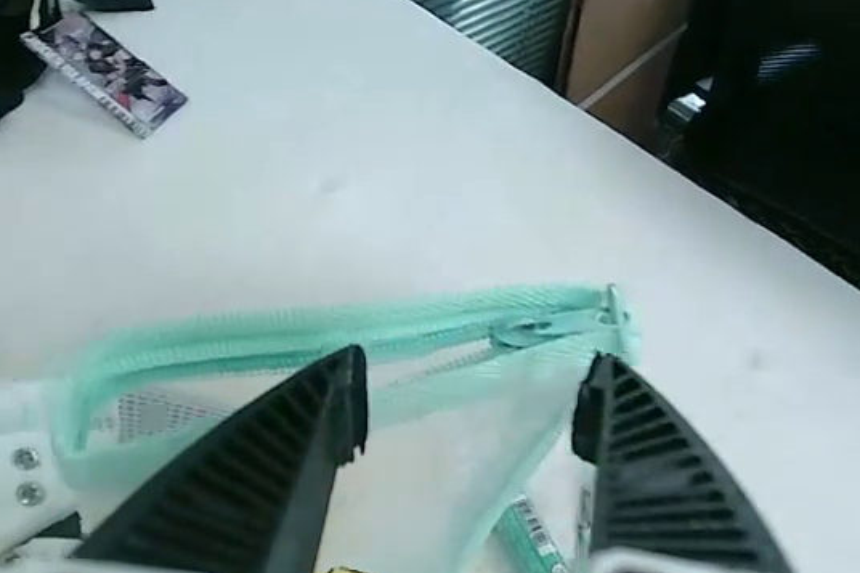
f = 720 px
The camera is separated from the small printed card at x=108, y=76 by 46.8 cm.
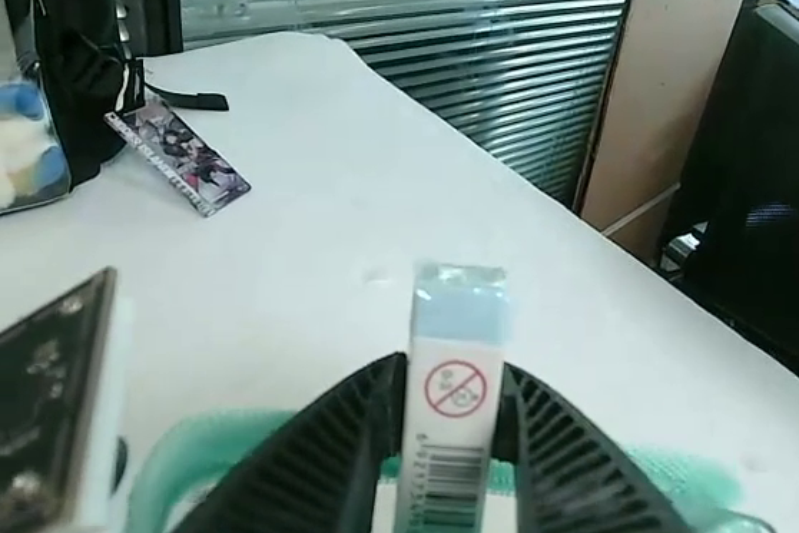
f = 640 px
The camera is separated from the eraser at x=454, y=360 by 11.9 cm.
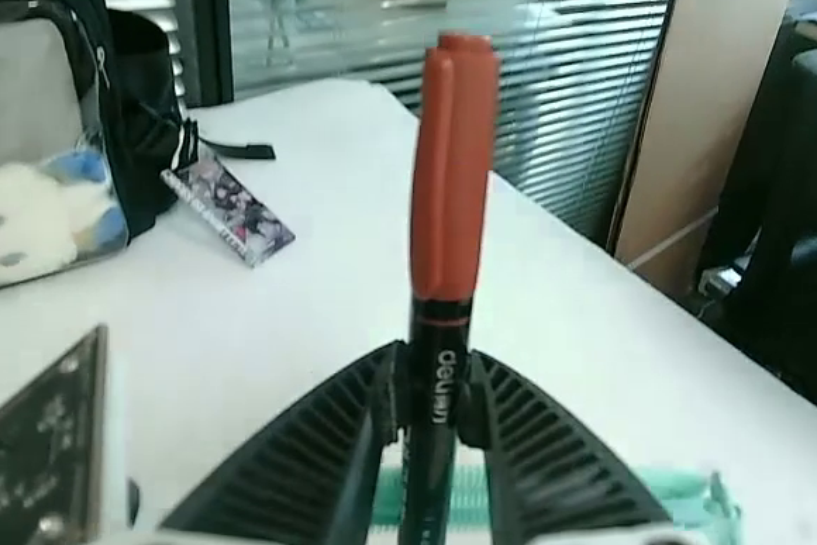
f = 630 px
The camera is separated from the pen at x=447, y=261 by 12.1 cm.
